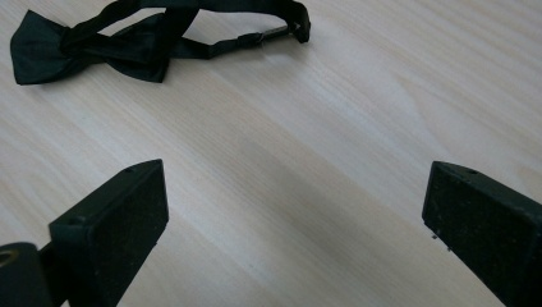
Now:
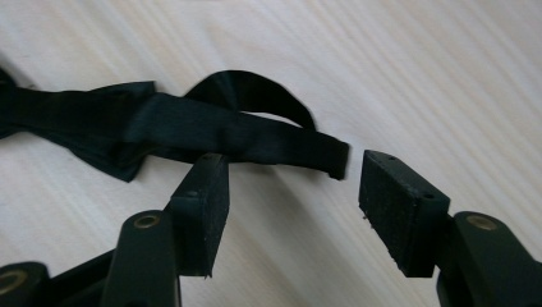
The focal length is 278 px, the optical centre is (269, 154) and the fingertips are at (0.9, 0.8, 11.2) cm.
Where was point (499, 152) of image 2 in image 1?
out of view
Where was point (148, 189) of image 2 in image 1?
[174, 89]
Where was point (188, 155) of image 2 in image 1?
[198, 51]
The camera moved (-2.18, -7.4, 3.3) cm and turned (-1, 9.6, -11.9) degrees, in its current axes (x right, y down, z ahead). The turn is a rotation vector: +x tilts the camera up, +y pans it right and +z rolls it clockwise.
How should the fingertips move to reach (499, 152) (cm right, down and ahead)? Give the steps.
In image 1: out of view, so can't triangulate
Depth by eye: about 15.7 cm
Right of the camera = (x - centre x) * depth / focal length = (499 - 269) * 15.7 / 278 = 13.0 cm
Down from the camera = (y - centre y) * depth / focal length = (152 - 154) * 15.7 / 278 = -0.1 cm
From the fingertips = (right, down, depth) - fingertips = (13.0, -0.1, 15.7) - (0.9, 0.8, 11.2) = (12.1, -0.9, 4.5) cm
Between the fingers? no
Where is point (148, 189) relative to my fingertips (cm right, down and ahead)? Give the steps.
In image 1: (174, 89)
Lens distortion: small
Without the rotation = (174, 89) rotated by (1, -9.6, 11.9) degrees = (136, 54)
Disparity in y = 54 - 189 = -135 px
Pixels from centre = 54 - 154 = -100 px
Depth = (focal length * move down - pixels from centre * move ahead) / disparity = (278 * (-7.4) - (-100) * 3.3) / (-135) = (-2057.2 - (-330)) / (-135) = -1727.2 / (-135) = 12.8 cm
Right of the camera = (x - centre x) * depth / focal length = (148 - 269) * 12.8 / 278 = -5.6 cm
Down from the camera = (y - centre y) * depth / focal length = (189 - 154) * 12.8 / 278 = 1.6 cm
From the fingertips = (right, down, depth) - fingertips = (-5.6, 1.6, 12.8) - (0.9, 0.8, 11.2) = (-6.5, 0.8, 1.6) cm
Between the fingers? no
